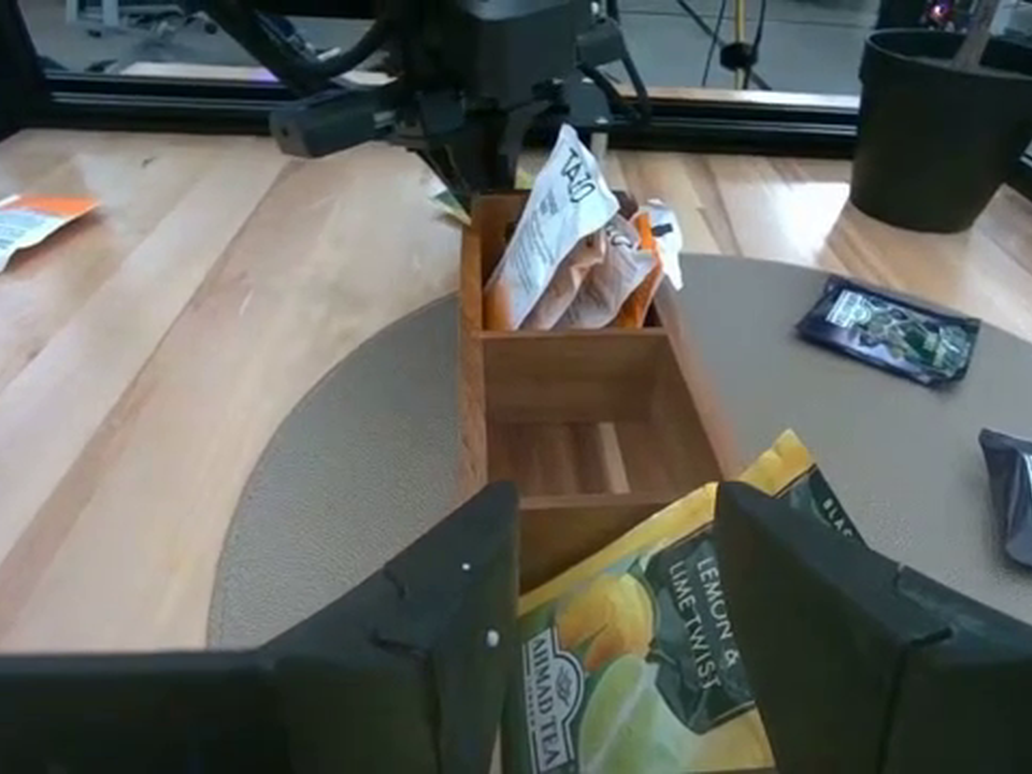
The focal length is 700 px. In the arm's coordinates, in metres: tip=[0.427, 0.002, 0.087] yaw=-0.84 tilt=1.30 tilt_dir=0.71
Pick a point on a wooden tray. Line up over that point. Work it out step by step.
Wooden tray: at (592, 426)
Going straight down, the gripper lands at: (591, 728)
Offset right in the image ≈ 0.007 m
Offset up in the image ≈ 0.124 m
Image right, in the arm's axes = (cos(yaw), sin(yaw)) = (cos(-0.84), sin(-0.84)) = (0.667, -0.745)
Image up, in the arm's axes = (-sin(yaw), cos(yaw)) = (0.745, 0.667)
Move = offset right · image right + offset up · image up = 0.007 · (0.667, -0.745) + 0.124 · (0.745, 0.667) = (0.097, 0.077) m
Goal = tip + move = (0.427, 0.002) + (0.097, 0.077) = (0.524, 0.079) m
Distance to move = √(0.097² + 0.077²) = 0.124 m
Lined up before moving (within 0.02 m)? 0.124 ≥ 0.02, so no
